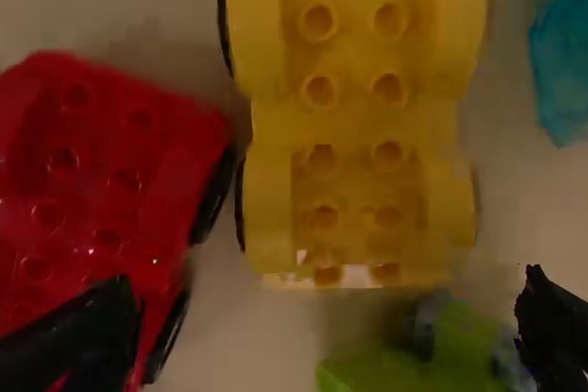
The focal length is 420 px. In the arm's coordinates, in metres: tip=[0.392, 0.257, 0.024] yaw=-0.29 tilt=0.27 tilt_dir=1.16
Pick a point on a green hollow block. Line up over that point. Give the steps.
Green hollow block: pixel (380, 374)
Going straight down, the gripper lands at: (323, 273)
Gap right in the picture: about 0.017 m
Gap up in the picture: about -0.038 m
Picture right, in the arm's axes = (cos(yaw), sin(yaw)) = (cos(-0.29), sin(-0.29)) = (0.958, -0.286)
Picture up, in the arm's axes = (-sin(yaw), cos(yaw)) = (0.286, 0.958)
Move = gap right * picture right + gap up * picture up = 0.017 * (0.958, -0.286) + (-0.038) * (0.286, 0.958) = (0.005, -0.041) m
Target = tip + move = (0.392, 0.257) + (0.005, -0.041) = (0.397, 0.216) m
Length of the move = sqrt(0.005^2 + (-0.041)^2) = 0.041 m
Lined up before moving (within 0.02 m)? 0.041 >= 0.02, so no
